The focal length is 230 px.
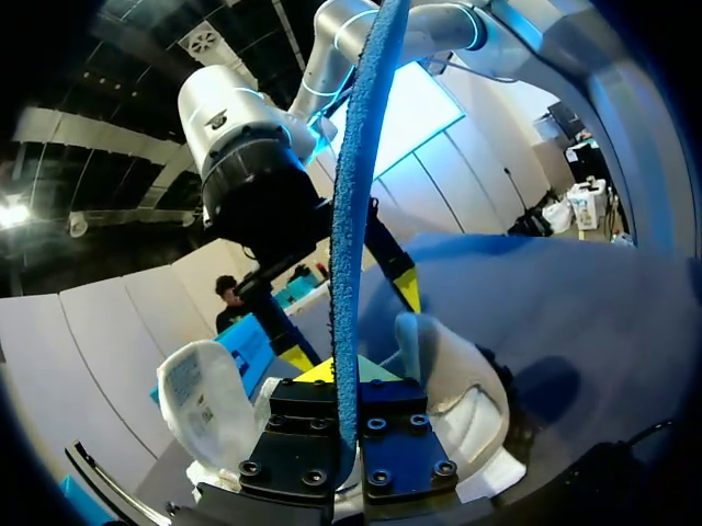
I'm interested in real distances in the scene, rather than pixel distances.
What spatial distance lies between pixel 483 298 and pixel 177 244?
19.844 feet

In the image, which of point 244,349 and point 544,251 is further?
point 244,349

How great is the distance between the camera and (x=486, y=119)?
1777mm

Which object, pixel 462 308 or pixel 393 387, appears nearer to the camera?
pixel 393 387

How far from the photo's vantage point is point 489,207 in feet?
6.467

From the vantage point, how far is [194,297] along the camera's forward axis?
2194mm

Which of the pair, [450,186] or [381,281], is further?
[450,186]

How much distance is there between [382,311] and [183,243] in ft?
19.193

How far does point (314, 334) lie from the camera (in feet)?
1.964

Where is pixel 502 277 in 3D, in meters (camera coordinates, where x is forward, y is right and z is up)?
(0.278, 0.219, -0.013)

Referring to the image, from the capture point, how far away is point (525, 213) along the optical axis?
1796mm

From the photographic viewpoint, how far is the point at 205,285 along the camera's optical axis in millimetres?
2345

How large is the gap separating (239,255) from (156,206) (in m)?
3.262

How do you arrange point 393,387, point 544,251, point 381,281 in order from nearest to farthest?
point 393,387 < point 544,251 < point 381,281

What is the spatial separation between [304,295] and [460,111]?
72.89 inches

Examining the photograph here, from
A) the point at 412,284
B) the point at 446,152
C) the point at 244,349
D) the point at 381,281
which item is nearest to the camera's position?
the point at 412,284

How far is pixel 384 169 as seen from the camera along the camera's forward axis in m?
1.634

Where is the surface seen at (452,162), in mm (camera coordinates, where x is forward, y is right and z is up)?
(1918, 997, 1022)

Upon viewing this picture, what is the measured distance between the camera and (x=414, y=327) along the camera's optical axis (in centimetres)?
10.1

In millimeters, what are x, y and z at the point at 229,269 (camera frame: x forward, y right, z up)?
(2642, -1497, -7)

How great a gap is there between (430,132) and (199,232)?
5671mm

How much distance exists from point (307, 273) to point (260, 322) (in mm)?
1912

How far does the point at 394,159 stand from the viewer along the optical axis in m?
1.551
